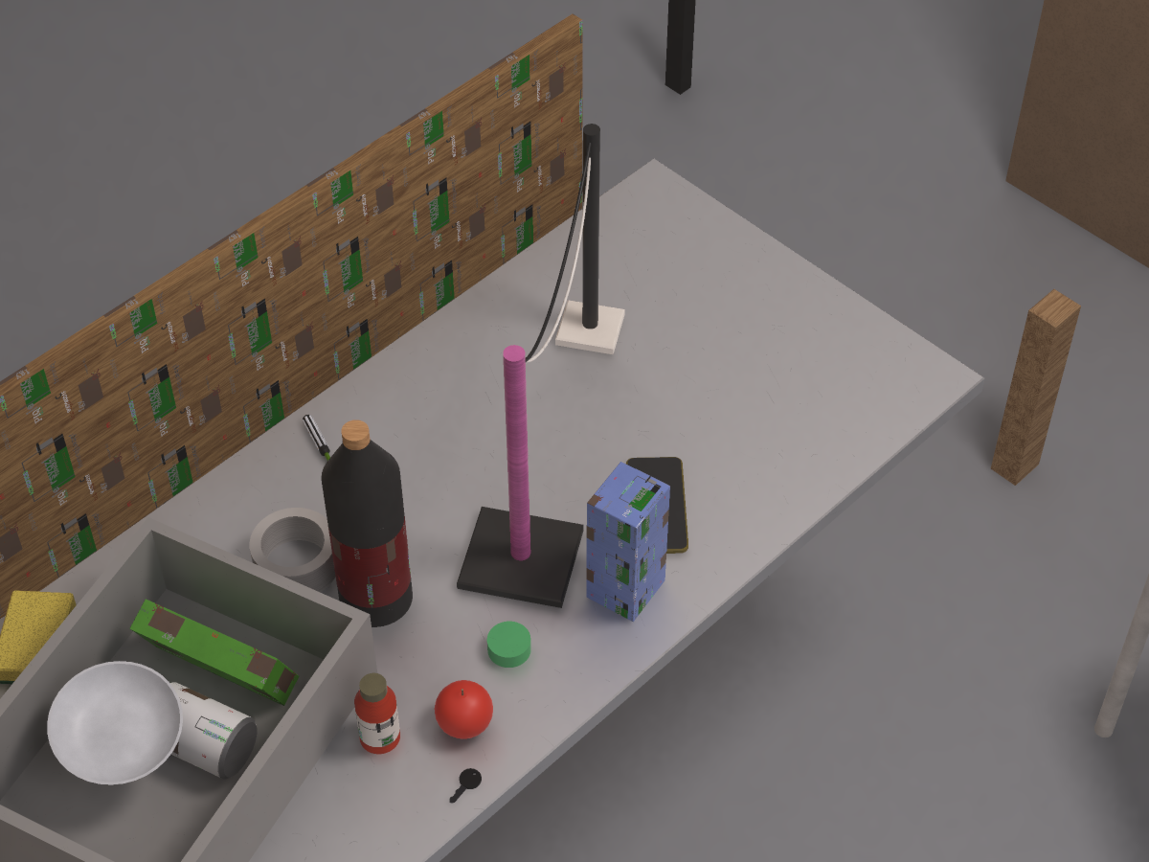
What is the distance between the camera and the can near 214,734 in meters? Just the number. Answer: 2.31
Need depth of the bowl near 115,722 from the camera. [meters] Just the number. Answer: 2.33
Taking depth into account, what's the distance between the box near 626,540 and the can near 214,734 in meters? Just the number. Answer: 0.51
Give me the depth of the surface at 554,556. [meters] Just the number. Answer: 2.54
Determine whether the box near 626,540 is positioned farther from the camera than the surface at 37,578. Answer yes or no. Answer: No.
